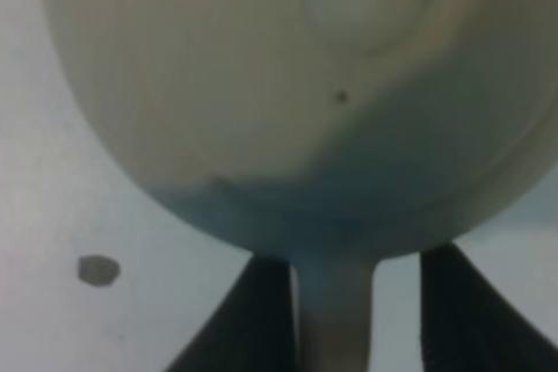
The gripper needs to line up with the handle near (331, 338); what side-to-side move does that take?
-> 0.002 metres left
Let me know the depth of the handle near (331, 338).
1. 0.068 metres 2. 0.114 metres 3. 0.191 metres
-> 2. 0.114 metres
